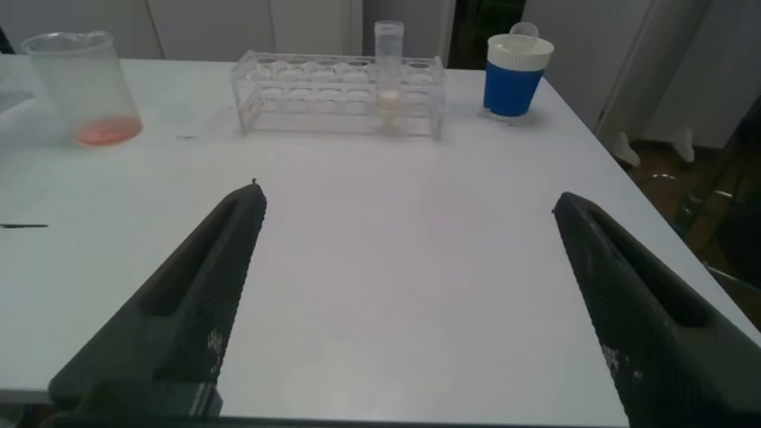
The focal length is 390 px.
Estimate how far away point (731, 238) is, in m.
1.248
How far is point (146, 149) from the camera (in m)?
0.428
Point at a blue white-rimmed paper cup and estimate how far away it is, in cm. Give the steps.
Pixel: (519, 51)
Endpoints: (487, 60), (537, 81)
Size in the image = sqrt((537 - 487)^2 + (81 - 60)^2) = 54 px
Actual size: about 6.7 cm
Distance = focal length * actual size / size in the image = 390 * 6.7 / 54 = 48.4 cm
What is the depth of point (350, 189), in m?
0.379
